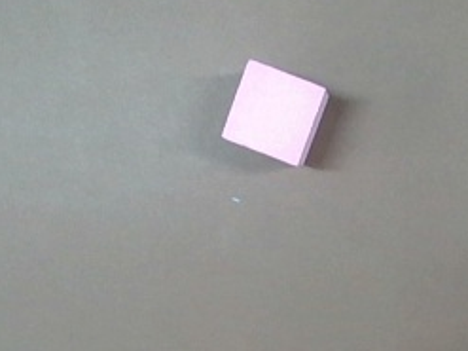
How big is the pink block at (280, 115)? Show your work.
True span ≈ 6.2 cm
Edges: (235, 98), (315, 128)
Apparent span = √((315 - 235)² + (128 - 98)²) = 85 px
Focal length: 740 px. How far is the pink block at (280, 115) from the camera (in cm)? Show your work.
Distance = focal length × true span / apparent span = 740 × 6.2 / 85 = 54.0 cm
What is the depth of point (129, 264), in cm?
61.9
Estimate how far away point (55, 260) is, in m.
0.622
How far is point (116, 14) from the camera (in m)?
0.588
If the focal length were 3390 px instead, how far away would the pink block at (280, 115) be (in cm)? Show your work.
Distance = focal length × true span / apparent span = 3390 × 6.2 / 85 = 247.3 cm
